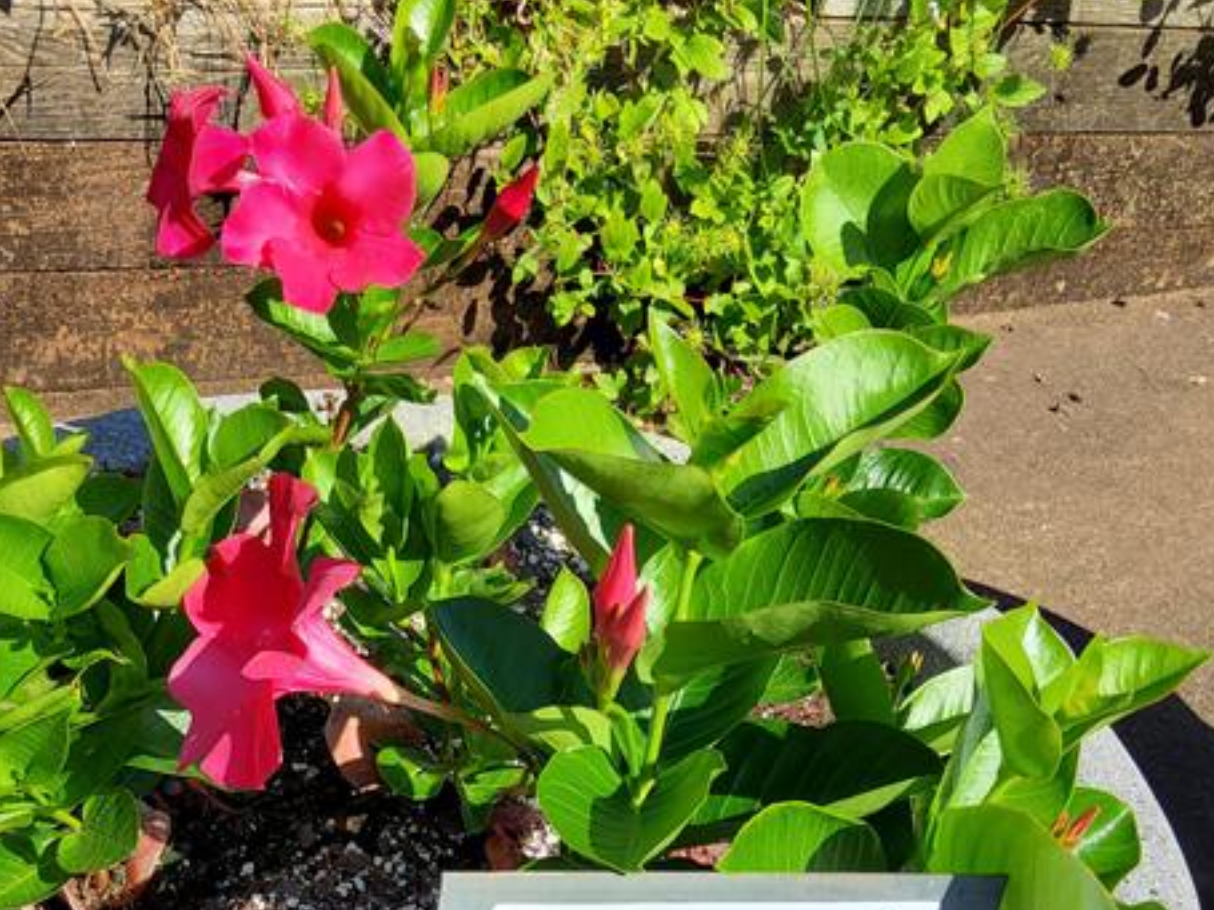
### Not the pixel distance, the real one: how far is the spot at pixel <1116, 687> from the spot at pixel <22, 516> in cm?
~34.2 cm

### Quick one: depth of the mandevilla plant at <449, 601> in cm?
~84.2 cm

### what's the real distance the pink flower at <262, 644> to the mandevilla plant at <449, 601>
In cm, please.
~10.2 cm

